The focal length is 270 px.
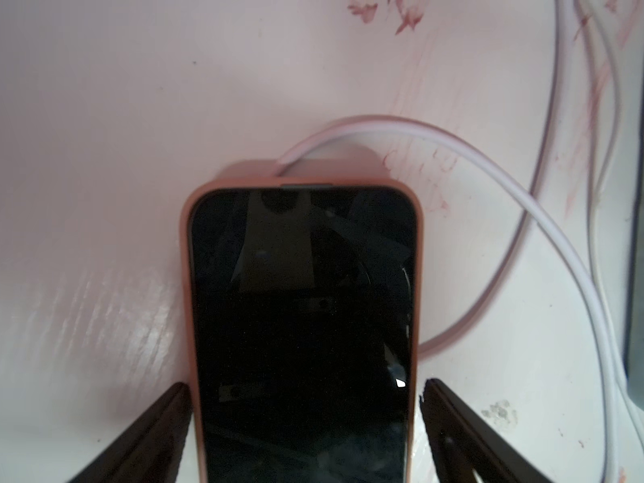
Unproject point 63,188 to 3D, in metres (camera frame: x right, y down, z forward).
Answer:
(-0.082, -0.016, 0.081)

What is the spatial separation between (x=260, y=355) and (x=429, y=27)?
0.392ft

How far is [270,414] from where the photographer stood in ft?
0.298

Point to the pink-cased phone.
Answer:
[301, 334]

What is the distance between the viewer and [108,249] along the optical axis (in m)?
0.086

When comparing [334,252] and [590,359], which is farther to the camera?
[590,359]

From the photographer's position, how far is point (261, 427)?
9.1 cm

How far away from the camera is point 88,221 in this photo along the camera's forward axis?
0.084 meters

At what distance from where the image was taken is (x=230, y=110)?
0.285 feet

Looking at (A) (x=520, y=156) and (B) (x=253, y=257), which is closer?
(B) (x=253, y=257)

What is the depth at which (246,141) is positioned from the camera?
0.089 metres

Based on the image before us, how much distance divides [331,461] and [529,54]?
0.156m

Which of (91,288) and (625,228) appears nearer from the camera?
(91,288)

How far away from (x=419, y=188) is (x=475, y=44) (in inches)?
2.01

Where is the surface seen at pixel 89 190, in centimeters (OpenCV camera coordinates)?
(-7.5, -1.5, 8.2)

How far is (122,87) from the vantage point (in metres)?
0.080

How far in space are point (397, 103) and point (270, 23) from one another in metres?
0.049

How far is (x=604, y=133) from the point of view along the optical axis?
0.113 m
